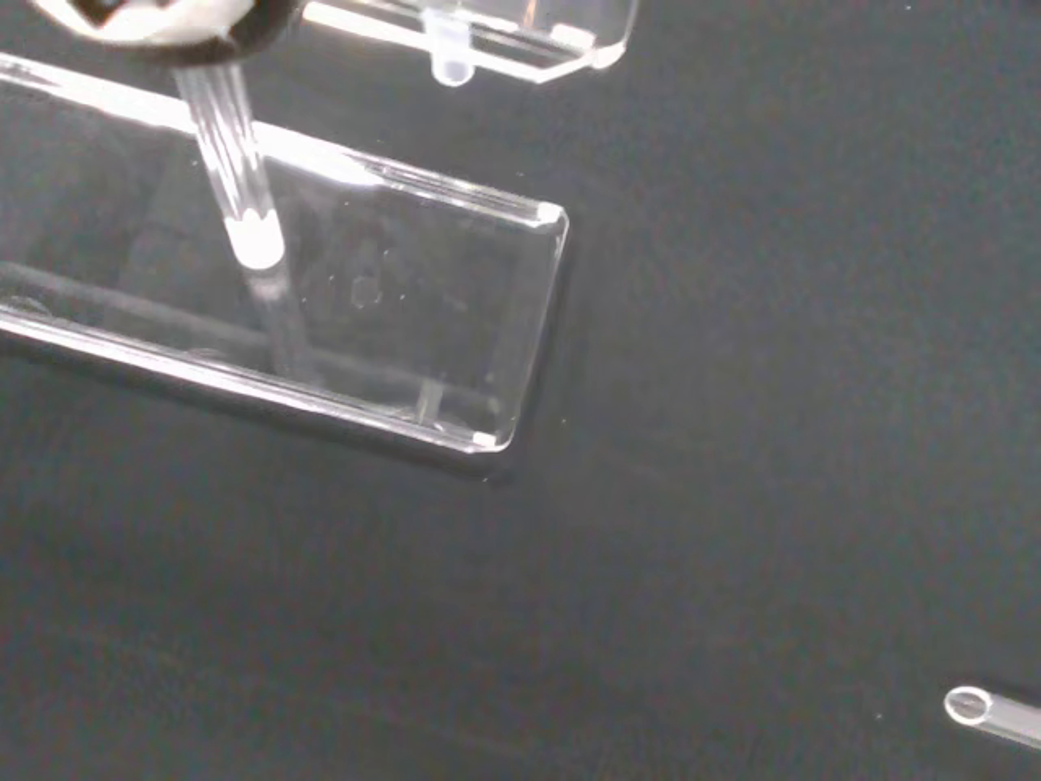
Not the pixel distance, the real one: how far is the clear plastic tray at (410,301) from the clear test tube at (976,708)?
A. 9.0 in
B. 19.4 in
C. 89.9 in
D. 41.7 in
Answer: A.
